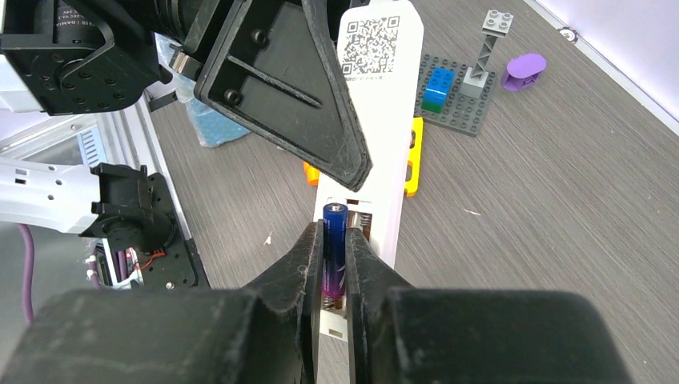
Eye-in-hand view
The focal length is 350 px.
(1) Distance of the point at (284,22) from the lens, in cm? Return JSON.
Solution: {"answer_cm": 15.7}
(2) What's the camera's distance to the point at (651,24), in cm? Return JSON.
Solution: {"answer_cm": 50.9}
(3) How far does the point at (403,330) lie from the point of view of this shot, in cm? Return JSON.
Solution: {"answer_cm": 3.4}
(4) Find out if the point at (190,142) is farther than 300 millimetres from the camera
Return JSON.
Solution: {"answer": true}
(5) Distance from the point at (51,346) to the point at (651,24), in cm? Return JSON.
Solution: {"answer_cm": 73.0}
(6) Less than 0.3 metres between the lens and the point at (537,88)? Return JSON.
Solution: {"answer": false}
